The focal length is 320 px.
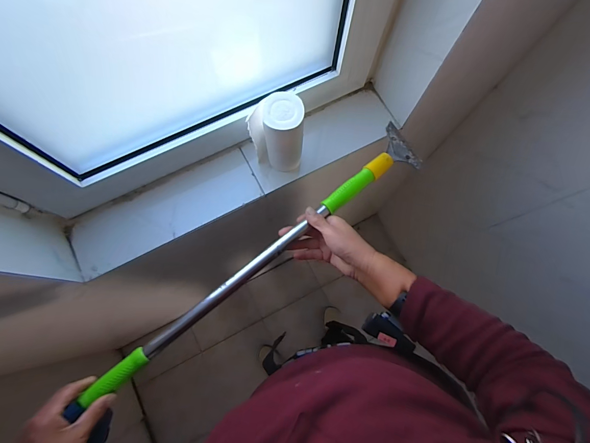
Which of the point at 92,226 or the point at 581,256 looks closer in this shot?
the point at 92,226

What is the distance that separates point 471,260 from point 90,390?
3.375 ft

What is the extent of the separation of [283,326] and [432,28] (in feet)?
3.863

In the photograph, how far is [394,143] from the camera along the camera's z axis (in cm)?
56.0

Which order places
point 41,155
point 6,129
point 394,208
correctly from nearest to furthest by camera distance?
1. point 6,129
2. point 41,155
3. point 394,208

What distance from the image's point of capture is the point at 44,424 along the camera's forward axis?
0.370 metres

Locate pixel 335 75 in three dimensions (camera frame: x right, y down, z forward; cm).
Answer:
(7.1, -25.7, 55.6)

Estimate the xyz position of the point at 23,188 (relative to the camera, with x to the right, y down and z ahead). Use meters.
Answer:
(-0.382, -0.047, 0.444)

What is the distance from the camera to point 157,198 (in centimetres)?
56.8

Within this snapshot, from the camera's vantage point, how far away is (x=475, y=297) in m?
1.031

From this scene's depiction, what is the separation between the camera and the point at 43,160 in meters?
0.422

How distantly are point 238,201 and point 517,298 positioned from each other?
810mm

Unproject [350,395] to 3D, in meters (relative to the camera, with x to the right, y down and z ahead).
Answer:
(0.048, 0.151, 0.274)

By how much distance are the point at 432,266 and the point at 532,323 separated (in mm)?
393

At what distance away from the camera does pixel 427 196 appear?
3.830ft

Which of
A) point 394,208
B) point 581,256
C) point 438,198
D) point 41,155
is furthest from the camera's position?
point 394,208

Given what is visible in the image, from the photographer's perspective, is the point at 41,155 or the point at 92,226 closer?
the point at 41,155

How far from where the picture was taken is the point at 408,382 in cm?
30.9

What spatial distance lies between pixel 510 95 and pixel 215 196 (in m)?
0.620

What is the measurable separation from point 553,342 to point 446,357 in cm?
67.2

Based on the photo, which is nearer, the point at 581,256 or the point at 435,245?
the point at 581,256

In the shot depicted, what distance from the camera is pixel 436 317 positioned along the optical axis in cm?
39.0

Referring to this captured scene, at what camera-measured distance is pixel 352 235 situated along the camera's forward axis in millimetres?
469
